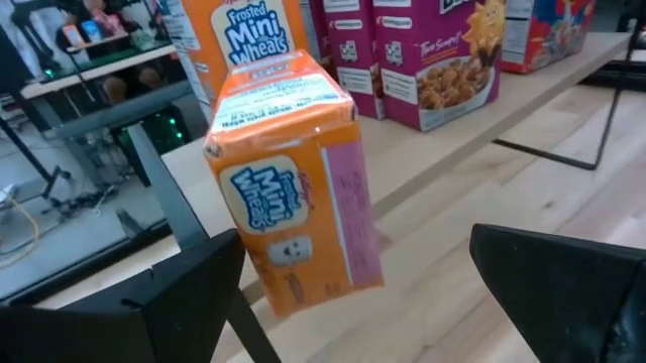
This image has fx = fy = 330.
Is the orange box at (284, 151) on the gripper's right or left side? left
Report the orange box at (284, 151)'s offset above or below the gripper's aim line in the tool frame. 3.4 cm up
